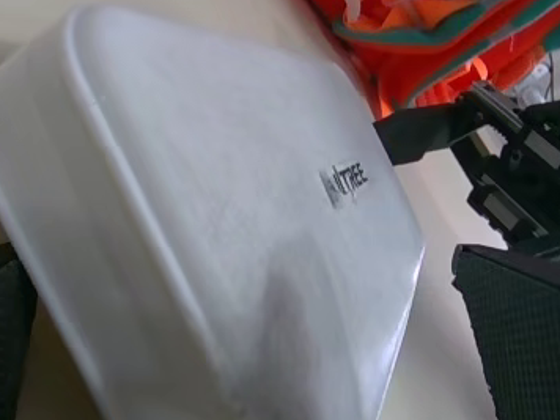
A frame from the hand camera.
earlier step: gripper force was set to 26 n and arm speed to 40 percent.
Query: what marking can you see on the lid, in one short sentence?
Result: there's some partly worn dark lettering that seems to end in "tree".
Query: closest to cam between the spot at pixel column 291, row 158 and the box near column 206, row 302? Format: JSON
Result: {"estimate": "box near column 206, row 302"}
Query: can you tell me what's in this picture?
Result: a white box with rounded corners sits on a pale surface, with some orange and green material and a black mechanical part behind it.
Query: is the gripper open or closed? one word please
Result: open
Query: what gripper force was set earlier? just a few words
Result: 26 n
